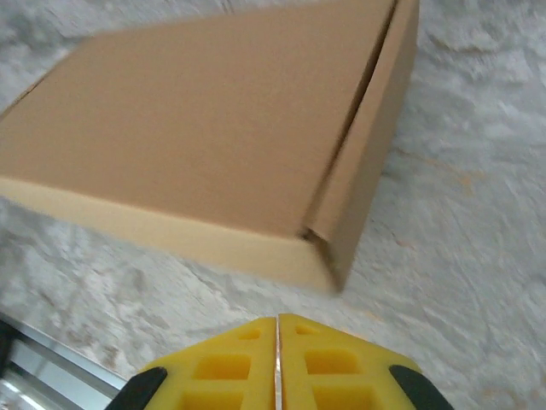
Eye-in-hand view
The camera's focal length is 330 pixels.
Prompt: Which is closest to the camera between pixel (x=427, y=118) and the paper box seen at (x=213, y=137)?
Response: the paper box seen at (x=213, y=137)

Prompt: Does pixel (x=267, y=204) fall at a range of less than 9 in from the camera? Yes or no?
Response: yes

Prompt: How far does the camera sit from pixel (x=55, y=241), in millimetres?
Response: about 346 mm

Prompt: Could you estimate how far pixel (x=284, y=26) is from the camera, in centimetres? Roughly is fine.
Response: about 18 cm

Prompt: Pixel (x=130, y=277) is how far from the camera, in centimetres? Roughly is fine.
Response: about 29 cm

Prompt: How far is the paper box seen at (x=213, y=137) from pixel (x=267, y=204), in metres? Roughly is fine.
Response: about 0.05 m

